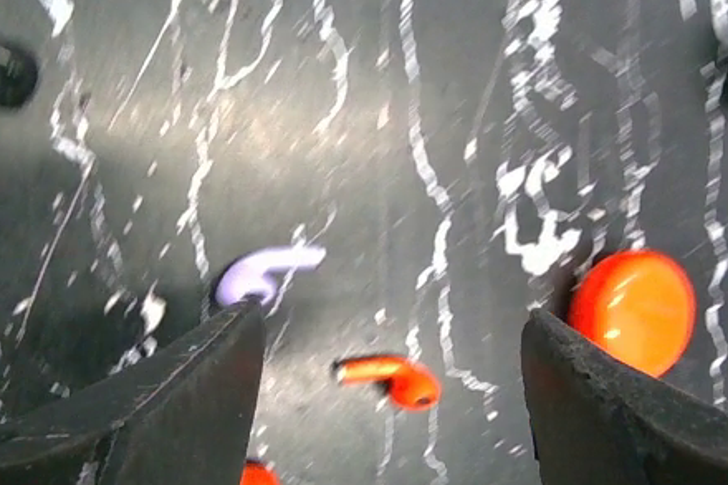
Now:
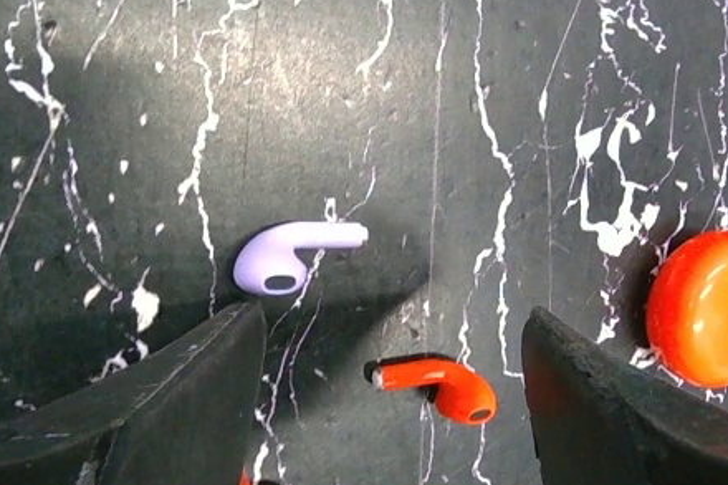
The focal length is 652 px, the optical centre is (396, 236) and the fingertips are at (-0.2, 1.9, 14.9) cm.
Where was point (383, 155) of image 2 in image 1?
[339, 193]
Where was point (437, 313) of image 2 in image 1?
[388, 320]
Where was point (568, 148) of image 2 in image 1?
[493, 185]
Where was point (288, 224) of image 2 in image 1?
[263, 250]
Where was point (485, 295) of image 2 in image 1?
[429, 305]
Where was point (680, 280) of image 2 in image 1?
[597, 294]
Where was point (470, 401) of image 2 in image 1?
[415, 392]
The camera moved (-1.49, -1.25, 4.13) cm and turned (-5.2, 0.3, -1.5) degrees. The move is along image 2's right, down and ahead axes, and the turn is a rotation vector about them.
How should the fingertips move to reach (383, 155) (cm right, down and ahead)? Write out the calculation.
In image 1: (339, 193)
Lens distortion: small
Corrected for the turn = (339, 193) rotated by (5.2, -0.3, 1.5) degrees = (337, 131)
Disparity in x = 337 - 383 = -46 px
Pixels from centre = 337 - 396 = -59 px
Depth = (focal length × move right - pixels from centre × move ahead) / disparity = (652 × (-1.49) - (-59) × 4.13) / (-46) = (-971.48 - (-243.67)) / (-46) = -727.81 / (-46) = 15.8 cm
Right of the camera = (x - centre x) × depth / focal length = (383 - 396) × 15.8 / 652 = -0.3 cm
Down from the camera = (y - centre y) × depth / focal length = (155 - 236) × 15.8 / 652 = -2.0 cm
Offset = (right, down, depth) - fingertips = (-0.3, -2.0, 15.8) - (-0.2, 1.9, 14.9) = (-0.1, -3.9, 0.9) cm
Would the fingertips close on that exact spot? no
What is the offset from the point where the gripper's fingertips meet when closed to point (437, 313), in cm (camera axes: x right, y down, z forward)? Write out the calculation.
In image 1: (388, 320)
Lens distortion: small
Corrected for the turn = (388, 320) rotated by (5.2, -0.3, 1.5) degrees = (383, 260)
Disparity in x = 383 - 437 = -54 px
Pixels from centre = 383 - 396 = -13 px
Depth = (focal length × move right - pixels from centre × move ahead) / disparity = (652 × (-1.49) - (-13) × 4.13) / (-54) = (-971.48 - (-53.69)) / (-54) = -917.79 / (-54) = 17.0 cm
Right of the camera = (x - centre x) × depth / focal length = (437 - 396) × 17.0 / 652 = 1.1 cm
Down from the camera = (y - centre y) × depth / focal length = (313 - 236) × 17.0 / 652 = 2.0 cm
Offset = (right, down, depth) - fingertips = (1.1, 2.0, 17.0) - (-0.2, 1.9, 14.9) = (1.3, 0.1, 2.1) cm
Would the fingertips close on that exact spot? maybe
